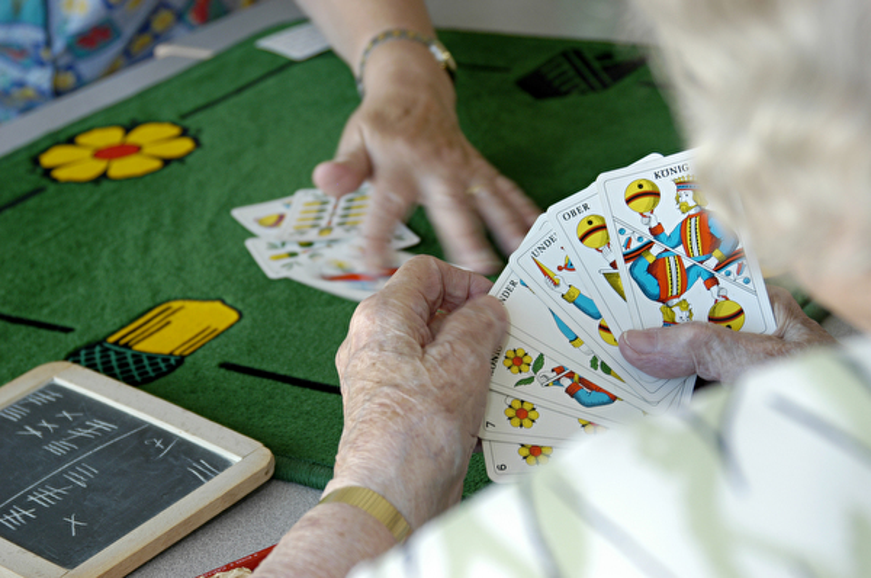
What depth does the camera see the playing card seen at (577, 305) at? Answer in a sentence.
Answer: It's 0.503 m away.
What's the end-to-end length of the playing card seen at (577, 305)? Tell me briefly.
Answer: close to 0.090 m
